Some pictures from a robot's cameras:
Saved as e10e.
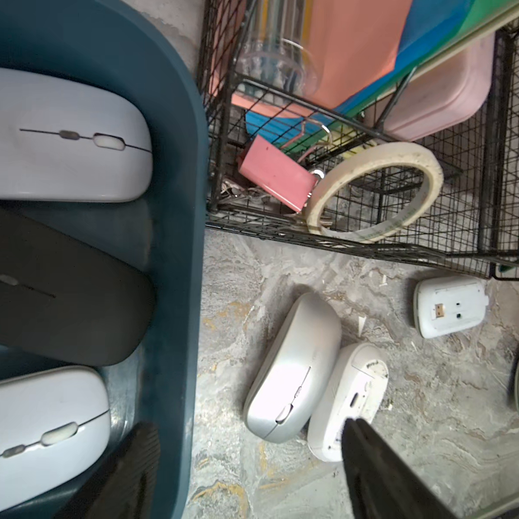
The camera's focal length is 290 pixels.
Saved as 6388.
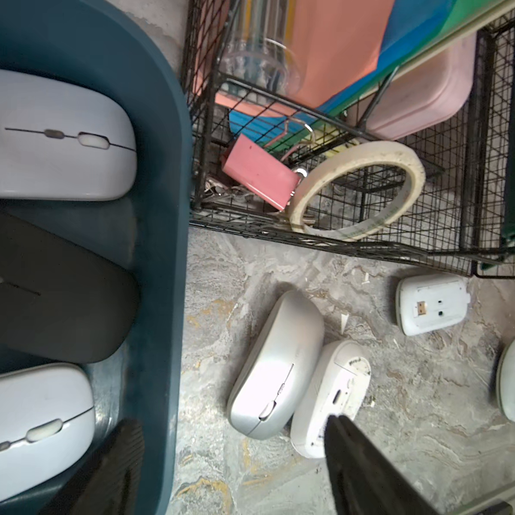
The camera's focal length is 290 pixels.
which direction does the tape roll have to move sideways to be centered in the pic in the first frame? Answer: left
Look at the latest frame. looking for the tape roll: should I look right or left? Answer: right
